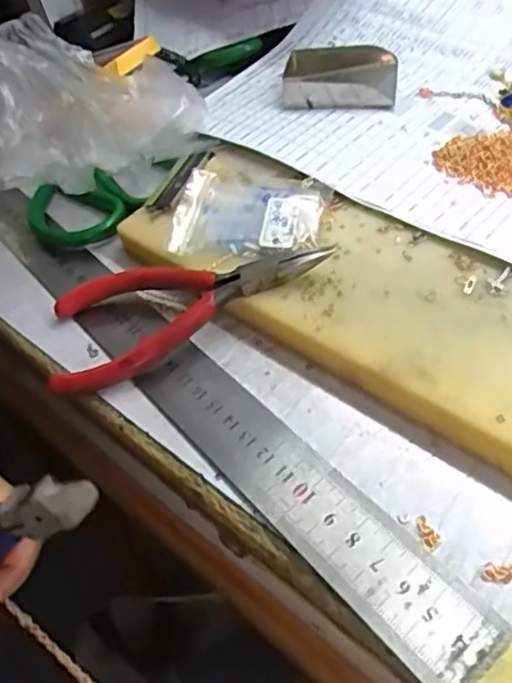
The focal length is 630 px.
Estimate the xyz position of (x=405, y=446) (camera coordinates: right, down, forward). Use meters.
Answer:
(0.053, 0.037, 0.225)

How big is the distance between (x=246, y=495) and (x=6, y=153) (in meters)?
0.19

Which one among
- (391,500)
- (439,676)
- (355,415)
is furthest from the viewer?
(355,415)

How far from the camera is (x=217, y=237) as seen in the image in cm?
28.3

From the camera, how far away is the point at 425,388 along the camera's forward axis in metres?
0.22

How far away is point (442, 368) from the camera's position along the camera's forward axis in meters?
0.22

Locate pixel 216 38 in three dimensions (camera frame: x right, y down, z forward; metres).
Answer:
(-0.027, -0.204, 0.406)

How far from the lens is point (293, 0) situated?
405 mm

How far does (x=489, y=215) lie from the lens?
0.26 metres

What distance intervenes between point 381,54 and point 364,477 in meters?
0.26

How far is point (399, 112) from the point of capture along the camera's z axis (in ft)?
1.05

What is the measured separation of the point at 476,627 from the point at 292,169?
211mm

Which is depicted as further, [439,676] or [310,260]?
[310,260]

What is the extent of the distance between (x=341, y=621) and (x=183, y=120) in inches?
10.00

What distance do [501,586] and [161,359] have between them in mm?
149

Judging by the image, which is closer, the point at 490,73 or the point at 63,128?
the point at 63,128

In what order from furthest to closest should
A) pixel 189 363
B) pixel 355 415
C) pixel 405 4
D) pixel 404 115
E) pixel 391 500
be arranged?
pixel 405 4 > pixel 404 115 > pixel 189 363 > pixel 355 415 > pixel 391 500

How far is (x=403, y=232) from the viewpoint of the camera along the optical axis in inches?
10.63

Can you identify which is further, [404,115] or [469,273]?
[404,115]

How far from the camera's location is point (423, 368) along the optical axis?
0.733 ft

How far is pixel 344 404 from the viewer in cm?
23.9

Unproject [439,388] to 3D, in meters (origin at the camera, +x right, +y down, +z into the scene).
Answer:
(0.063, 0.016, 0.216)

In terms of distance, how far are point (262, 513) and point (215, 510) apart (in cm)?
1.9
